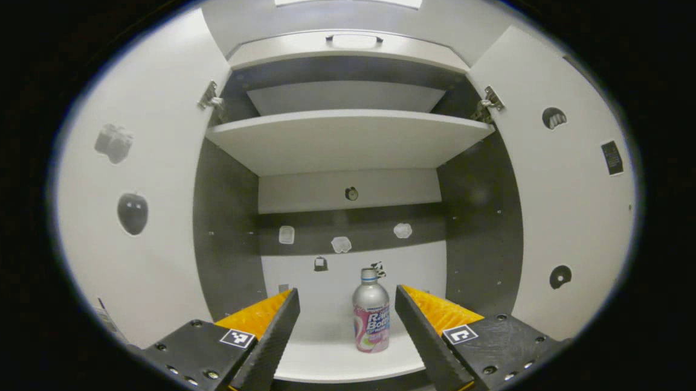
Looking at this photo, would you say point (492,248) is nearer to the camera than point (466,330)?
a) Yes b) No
b
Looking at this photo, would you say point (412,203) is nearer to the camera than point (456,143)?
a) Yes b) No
b
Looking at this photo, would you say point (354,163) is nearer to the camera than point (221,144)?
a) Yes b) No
b
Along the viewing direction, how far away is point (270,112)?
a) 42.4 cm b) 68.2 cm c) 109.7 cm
a
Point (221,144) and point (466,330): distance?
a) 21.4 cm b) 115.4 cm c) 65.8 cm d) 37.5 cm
d
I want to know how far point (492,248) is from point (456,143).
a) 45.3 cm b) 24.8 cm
b
